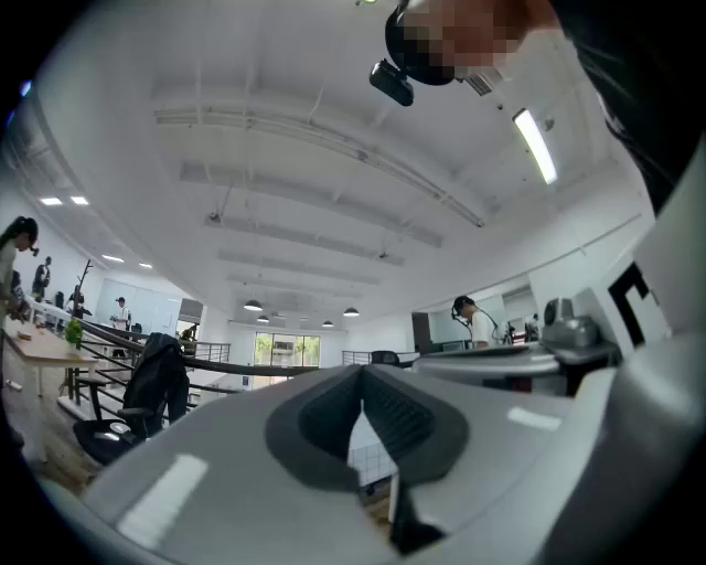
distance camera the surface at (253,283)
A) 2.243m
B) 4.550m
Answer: B
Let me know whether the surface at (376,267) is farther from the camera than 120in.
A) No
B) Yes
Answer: B
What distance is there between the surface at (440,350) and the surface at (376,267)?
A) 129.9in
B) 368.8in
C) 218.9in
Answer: A
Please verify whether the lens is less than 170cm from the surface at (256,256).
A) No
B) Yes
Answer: A
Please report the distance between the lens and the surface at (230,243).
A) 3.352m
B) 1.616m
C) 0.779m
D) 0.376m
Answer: A
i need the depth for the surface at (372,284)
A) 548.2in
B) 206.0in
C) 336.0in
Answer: B
